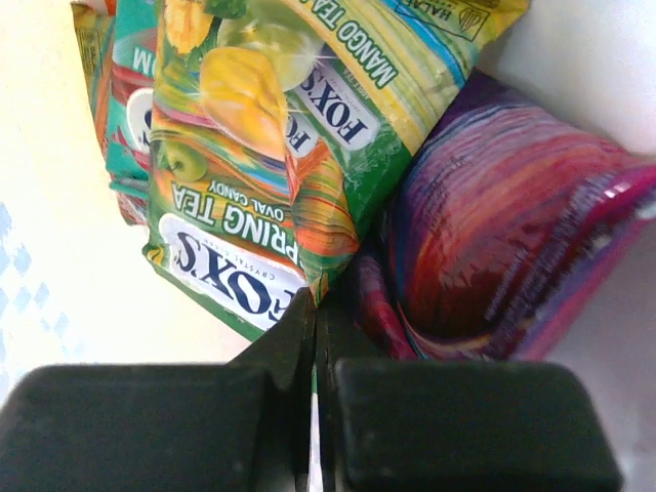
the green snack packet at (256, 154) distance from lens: 4.6 inches.
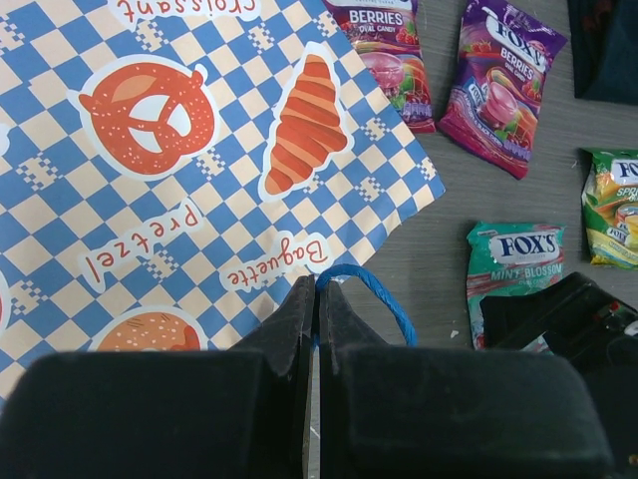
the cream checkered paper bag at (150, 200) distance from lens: 6.8 inches.
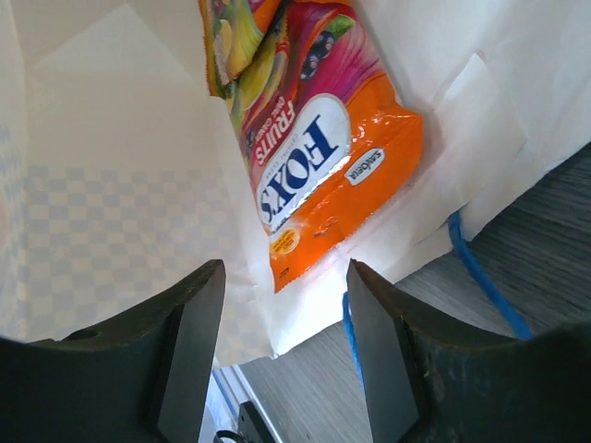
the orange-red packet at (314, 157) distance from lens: 6.6 inches.
